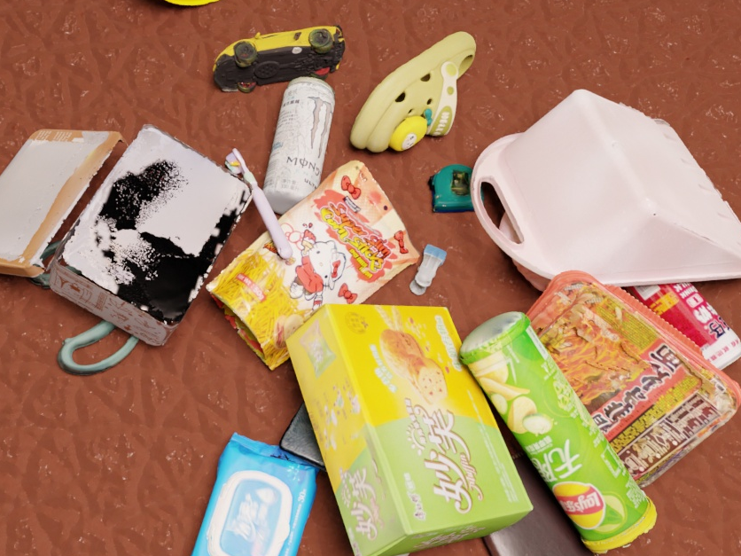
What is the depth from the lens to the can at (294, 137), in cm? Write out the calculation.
Edge pixels: (313, 77), (282, 214)
True size across the view ~ 15.1 cm
Apparent size = sqrt((313 - 282)**2 + (214 - 77)**2) = 140 px
Focal length ~ 810 px
Depth = focal length * true size / apparent size = 810 * 15.1 / 140 = 87.4 cm
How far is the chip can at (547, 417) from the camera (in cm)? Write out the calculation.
Edge pixels: (484, 321), (630, 542)
True size across the view ~ 23.8 cm
Apparent size = sqrt((630 - 484)**2 + (542 - 321)**2) = 265 px
Depth = focal length * true size / apparent size = 810 * 23.8 / 265 = 72.7 cm
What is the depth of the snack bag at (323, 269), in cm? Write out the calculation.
Edge pixels: (232, 324), (392, 203)
True size across the view ~ 20.2 cm
Apparent size = sqrt((392 - 232)**2 + (324 - 203)**2) = 201 px
Depth = focal length * true size / apparent size = 810 * 20.2 / 201 = 81.4 cm
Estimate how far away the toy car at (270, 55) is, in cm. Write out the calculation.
Edge pixels: (213, 71), (345, 45)
True size across the view ~ 15.1 cm
Apparent size = sqrt((345 - 213)**2 + (71 - 45)**2) = 135 px
Depth = focal length * true size / apparent size = 810 * 15.1 / 135 = 90.6 cm
